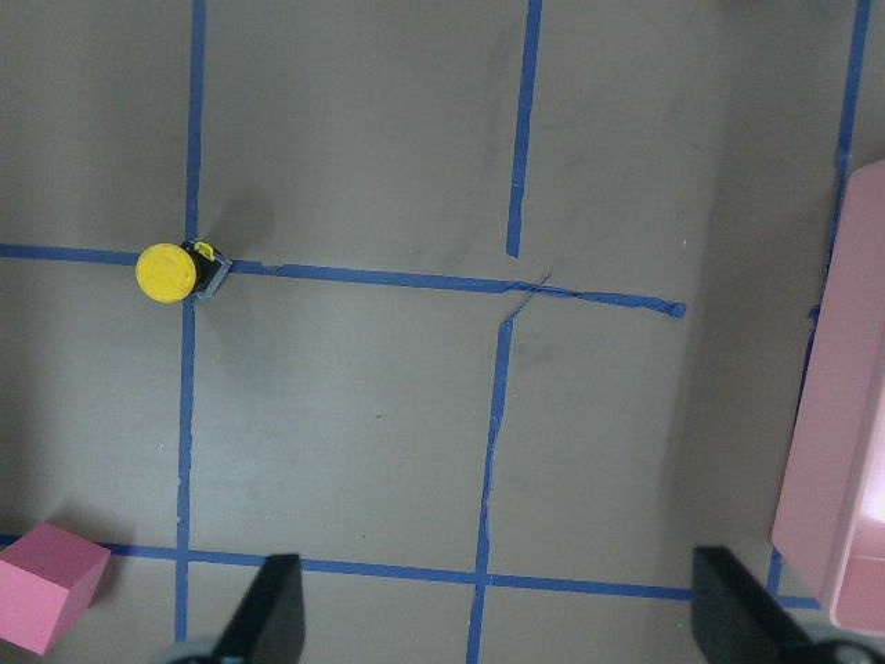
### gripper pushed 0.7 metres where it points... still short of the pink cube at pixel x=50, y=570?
No

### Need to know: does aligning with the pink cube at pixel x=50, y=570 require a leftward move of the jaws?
Yes

